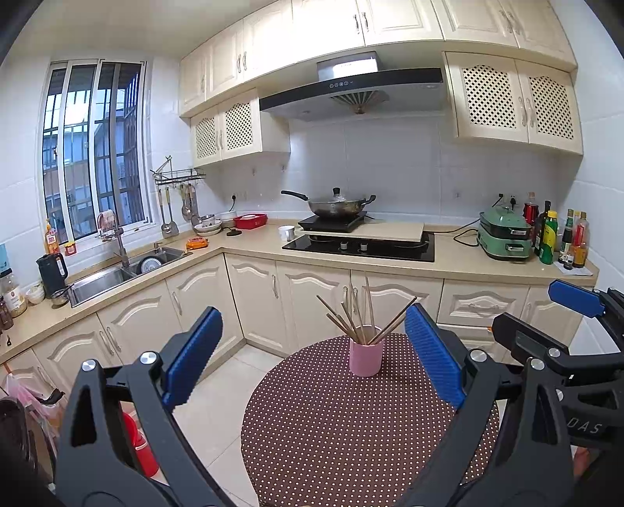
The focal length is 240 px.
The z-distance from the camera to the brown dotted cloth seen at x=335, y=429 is 362 mm.
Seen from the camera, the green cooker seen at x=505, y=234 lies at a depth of 755 mm.
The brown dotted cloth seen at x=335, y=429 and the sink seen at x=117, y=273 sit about 1414 mm from each other.
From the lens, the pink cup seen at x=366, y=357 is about 476 mm away.
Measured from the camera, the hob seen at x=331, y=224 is 1169 mm away.
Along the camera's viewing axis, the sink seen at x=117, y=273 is 1068 mm out.
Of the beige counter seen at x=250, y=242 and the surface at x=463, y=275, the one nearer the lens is the surface at x=463, y=275.
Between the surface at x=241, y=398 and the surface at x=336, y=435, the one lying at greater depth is the surface at x=241, y=398.
